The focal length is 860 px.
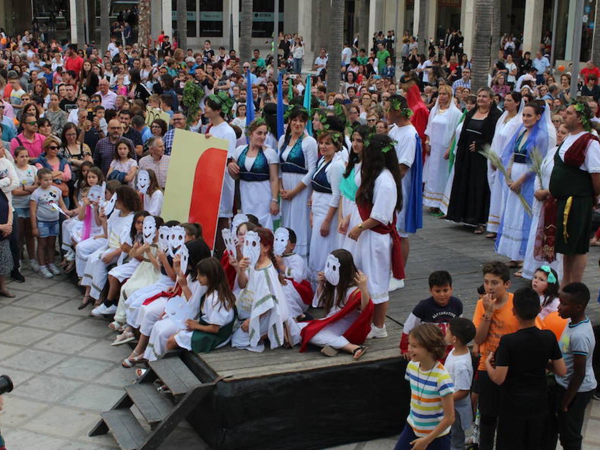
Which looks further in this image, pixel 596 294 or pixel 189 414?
pixel 596 294

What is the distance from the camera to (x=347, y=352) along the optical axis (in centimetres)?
644

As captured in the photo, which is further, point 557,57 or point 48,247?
point 557,57

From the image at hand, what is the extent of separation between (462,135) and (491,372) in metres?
5.39

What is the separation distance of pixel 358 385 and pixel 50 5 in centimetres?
5027

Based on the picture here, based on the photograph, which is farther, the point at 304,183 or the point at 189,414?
the point at 304,183

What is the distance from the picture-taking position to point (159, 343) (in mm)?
7107

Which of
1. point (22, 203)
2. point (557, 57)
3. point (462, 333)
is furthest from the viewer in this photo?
point (557, 57)

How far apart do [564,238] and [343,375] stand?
2585mm

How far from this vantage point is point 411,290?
8143 mm

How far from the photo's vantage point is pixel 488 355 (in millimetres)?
5946

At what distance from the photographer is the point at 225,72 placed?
23.8 metres

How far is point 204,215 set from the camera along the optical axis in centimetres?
891

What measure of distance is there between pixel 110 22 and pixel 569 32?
2685cm

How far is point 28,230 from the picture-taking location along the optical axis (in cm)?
1031

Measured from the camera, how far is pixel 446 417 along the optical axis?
5208 mm

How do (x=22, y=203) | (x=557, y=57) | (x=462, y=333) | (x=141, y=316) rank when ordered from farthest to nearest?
(x=557, y=57)
(x=22, y=203)
(x=141, y=316)
(x=462, y=333)

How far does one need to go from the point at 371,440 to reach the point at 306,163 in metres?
3.05

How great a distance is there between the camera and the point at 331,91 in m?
19.4

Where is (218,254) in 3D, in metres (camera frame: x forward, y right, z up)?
(9.56, -0.91, -0.33)

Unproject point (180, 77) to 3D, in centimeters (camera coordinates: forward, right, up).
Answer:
(1809, -251, 311)

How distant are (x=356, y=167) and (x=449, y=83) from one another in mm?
15144

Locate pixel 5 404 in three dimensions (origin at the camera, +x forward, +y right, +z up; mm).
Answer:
(6888, -2372, -1446)
